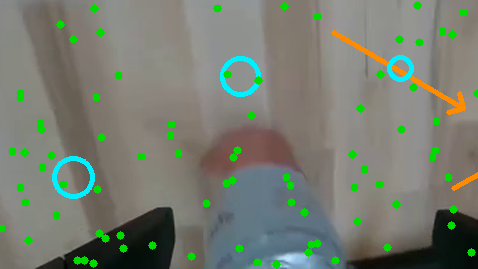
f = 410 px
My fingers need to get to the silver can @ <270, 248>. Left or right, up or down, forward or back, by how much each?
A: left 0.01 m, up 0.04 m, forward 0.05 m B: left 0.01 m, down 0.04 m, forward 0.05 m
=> B
